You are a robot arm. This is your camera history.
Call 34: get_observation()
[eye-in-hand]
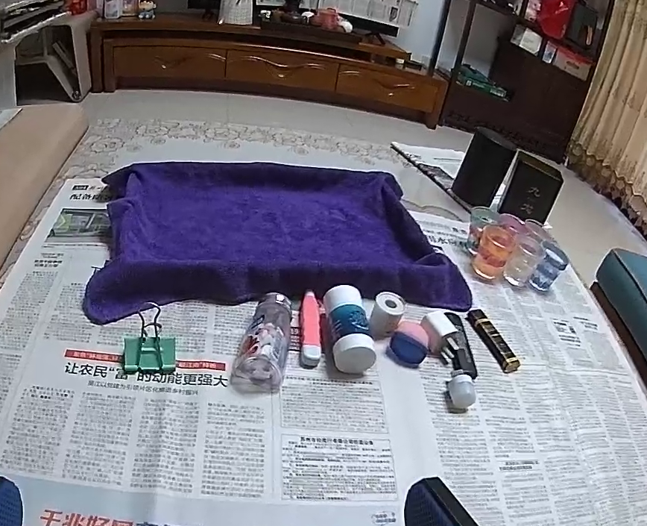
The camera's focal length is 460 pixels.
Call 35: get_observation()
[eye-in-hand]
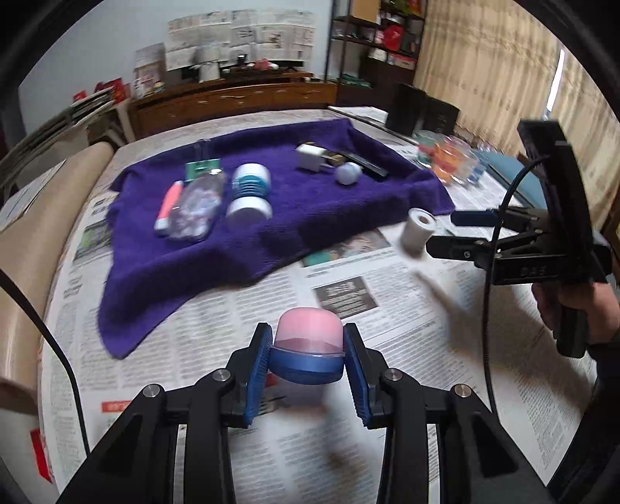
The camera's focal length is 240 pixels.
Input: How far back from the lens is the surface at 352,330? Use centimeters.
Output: About 10.9 centimeters.
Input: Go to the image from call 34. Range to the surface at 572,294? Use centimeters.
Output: About 60.7 centimeters.
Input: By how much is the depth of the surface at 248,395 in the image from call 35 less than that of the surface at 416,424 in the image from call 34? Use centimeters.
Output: 28.8 centimeters.
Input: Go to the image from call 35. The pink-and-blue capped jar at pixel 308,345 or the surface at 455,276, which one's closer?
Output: The pink-and-blue capped jar at pixel 308,345.
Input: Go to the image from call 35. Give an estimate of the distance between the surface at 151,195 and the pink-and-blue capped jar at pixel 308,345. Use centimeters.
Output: About 24.6 centimeters.
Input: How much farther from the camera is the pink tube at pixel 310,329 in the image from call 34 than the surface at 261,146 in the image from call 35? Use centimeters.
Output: 9.4 centimeters.
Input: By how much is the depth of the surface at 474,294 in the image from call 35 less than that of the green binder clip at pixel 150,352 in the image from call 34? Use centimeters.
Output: 15.7 centimeters.
